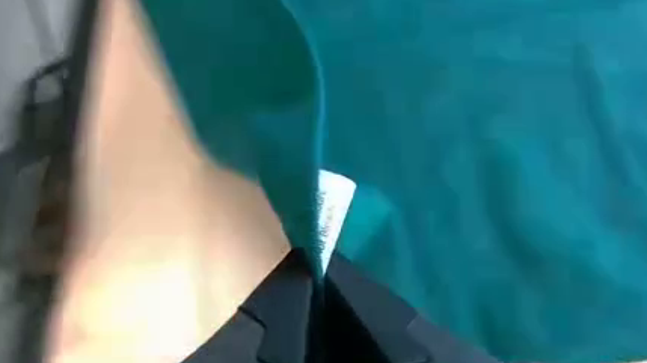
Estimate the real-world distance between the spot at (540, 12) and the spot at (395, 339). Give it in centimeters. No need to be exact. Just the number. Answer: 33
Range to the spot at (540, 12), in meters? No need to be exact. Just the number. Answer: 0.33
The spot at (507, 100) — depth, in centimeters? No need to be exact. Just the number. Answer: 31
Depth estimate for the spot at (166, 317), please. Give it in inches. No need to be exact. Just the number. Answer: 9
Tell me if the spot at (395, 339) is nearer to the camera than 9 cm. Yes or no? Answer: Yes
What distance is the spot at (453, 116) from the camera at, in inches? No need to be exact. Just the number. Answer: 12
